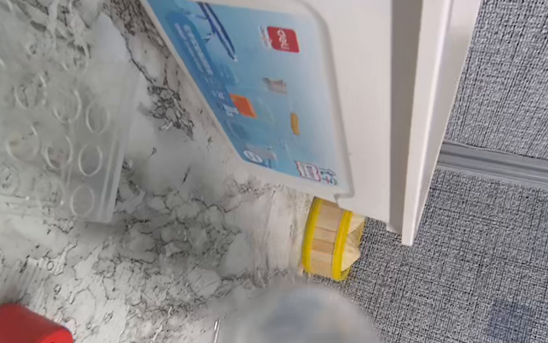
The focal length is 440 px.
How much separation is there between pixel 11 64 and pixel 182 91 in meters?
0.142

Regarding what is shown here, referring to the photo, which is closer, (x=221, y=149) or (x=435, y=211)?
(x=221, y=149)

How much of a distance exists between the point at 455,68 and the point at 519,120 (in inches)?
17.21

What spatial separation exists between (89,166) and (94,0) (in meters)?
0.081

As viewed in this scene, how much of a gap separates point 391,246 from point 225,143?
59.7 centimetres

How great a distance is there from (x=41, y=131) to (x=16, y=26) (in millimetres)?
45

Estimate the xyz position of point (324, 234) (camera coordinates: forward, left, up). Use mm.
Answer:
(703, -78, -99)

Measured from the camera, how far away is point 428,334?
0.818 metres

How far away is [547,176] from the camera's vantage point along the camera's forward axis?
0.877 metres

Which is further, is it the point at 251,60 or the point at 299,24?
the point at 251,60

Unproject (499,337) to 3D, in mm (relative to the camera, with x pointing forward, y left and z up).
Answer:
(791, -397, -280)

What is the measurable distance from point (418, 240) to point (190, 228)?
645 millimetres

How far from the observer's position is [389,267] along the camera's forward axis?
34.90 inches

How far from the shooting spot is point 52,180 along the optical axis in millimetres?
225

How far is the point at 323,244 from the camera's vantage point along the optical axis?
27.78 inches

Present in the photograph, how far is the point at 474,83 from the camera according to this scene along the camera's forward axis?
2.598 ft

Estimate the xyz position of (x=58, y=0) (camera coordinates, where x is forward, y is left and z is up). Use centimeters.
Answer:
(21.8, 10.4, 7.5)

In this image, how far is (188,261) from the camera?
0.376 m

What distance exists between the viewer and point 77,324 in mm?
257

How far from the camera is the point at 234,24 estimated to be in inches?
9.53

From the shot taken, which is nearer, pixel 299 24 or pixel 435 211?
pixel 299 24

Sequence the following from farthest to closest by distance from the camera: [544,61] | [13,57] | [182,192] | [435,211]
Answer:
[435,211] > [544,61] > [182,192] > [13,57]

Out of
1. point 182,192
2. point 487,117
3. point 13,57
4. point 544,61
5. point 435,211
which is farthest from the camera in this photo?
point 435,211
